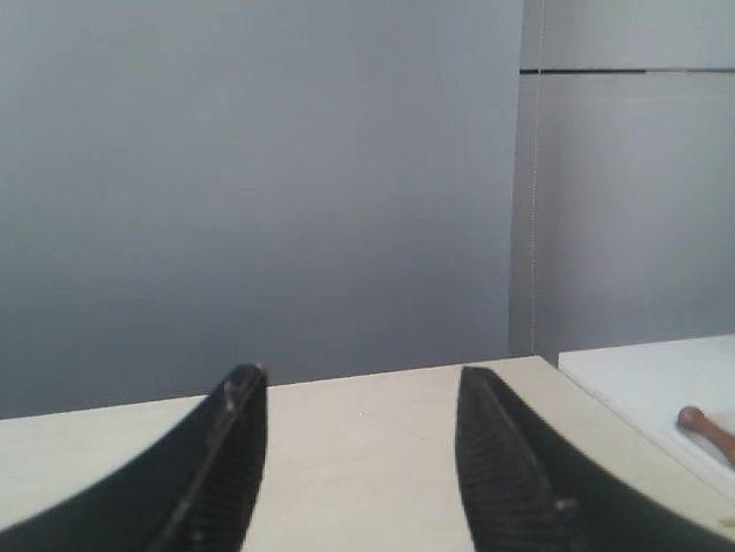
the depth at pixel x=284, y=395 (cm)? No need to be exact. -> 70 centimeters.
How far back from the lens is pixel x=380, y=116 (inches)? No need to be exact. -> 35 inches.
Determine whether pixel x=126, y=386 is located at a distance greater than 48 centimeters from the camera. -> Yes.
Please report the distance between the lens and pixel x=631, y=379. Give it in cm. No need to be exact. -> 67 centimeters.
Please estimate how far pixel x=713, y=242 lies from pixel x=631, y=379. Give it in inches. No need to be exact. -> 23 inches.
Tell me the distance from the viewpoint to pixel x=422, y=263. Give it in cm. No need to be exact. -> 99 centimeters.
